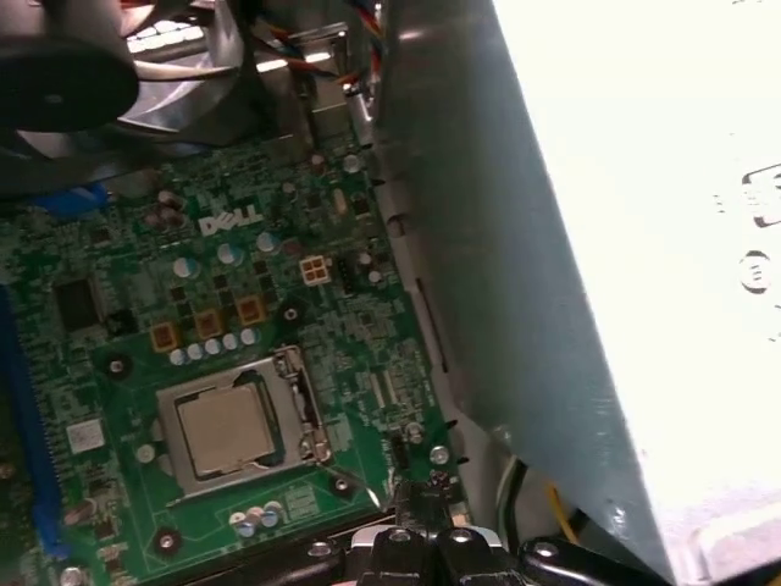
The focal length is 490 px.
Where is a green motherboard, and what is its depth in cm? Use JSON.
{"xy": [221, 391], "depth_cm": 19.8}
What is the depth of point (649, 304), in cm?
7.2
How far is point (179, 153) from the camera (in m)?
0.16
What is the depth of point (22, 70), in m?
0.10
